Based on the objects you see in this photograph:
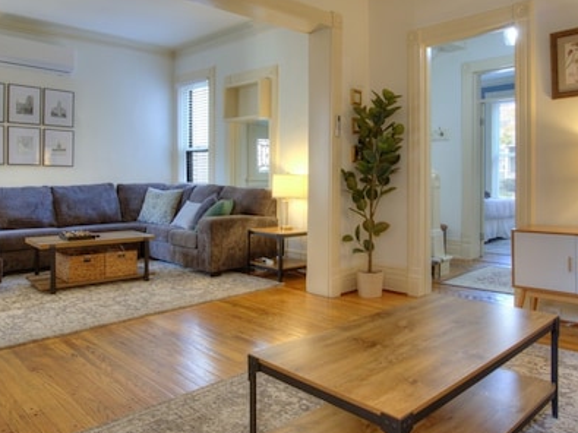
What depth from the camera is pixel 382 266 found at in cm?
452

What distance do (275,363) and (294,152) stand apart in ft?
13.7

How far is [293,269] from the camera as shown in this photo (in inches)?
206

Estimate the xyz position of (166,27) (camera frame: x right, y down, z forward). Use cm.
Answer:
(-163, -253, 610)

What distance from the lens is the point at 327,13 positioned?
4.00 m

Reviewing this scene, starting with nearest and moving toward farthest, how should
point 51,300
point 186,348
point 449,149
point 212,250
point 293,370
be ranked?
point 293,370, point 186,348, point 51,300, point 212,250, point 449,149

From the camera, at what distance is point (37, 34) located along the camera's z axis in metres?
5.94

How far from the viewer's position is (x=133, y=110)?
22.9ft

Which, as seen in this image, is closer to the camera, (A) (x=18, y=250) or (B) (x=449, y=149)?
(A) (x=18, y=250)

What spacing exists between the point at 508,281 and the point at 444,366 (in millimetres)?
3510

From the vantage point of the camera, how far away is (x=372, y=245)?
428 centimetres

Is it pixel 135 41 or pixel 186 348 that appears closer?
pixel 186 348

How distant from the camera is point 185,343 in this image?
310cm

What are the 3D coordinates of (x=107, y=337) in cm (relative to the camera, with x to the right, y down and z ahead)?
(-120, 79, 321)

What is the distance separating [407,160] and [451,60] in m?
2.44

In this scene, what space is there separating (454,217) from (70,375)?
15.9 feet

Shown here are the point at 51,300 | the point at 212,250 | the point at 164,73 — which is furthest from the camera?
the point at 164,73

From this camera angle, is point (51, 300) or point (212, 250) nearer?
point (51, 300)

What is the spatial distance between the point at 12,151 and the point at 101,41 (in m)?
1.93

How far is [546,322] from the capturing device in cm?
204

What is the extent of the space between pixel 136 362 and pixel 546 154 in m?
3.08

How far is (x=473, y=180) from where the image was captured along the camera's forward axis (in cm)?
588

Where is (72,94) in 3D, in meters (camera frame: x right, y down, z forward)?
(-2.93, -1.67, 6.32)
